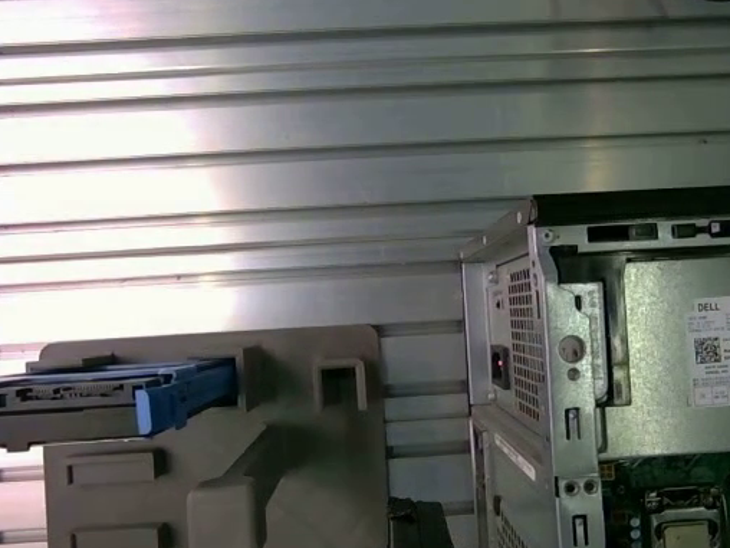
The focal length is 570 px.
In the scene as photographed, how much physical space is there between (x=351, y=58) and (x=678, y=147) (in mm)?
231

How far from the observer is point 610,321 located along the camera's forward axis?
20.9cm

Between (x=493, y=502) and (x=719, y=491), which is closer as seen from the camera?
(x=493, y=502)

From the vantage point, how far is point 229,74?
1.271 feet

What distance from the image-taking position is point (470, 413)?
1.201 feet

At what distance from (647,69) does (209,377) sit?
34.9 centimetres

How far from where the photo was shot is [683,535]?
1.107ft

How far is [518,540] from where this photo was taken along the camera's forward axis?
252 millimetres

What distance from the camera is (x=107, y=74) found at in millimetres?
388

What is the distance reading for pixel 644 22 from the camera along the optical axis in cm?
39.0

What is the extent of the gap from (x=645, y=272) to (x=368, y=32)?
260 mm

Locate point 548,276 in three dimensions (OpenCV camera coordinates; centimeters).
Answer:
(6.6, 0.1, 20.4)

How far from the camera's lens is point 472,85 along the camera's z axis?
1.268ft

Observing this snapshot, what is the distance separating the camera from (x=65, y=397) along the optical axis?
219 mm

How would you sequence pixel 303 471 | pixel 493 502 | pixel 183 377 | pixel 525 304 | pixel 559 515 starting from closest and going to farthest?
pixel 559 515 → pixel 183 377 → pixel 525 304 → pixel 493 502 → pixel 303 471

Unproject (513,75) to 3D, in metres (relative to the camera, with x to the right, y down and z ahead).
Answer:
(0.101, -0.134, 0.387)

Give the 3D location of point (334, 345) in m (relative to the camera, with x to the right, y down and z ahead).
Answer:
(-0.020, 0.047, 0.369)

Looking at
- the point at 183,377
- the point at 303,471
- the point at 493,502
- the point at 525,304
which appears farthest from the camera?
the point at 303,471

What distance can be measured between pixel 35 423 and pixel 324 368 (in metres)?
0.152

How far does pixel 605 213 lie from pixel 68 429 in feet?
0.715

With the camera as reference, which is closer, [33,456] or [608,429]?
[608,429]

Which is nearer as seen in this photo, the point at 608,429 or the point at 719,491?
the point at 608,429

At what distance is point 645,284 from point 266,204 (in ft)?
0.802
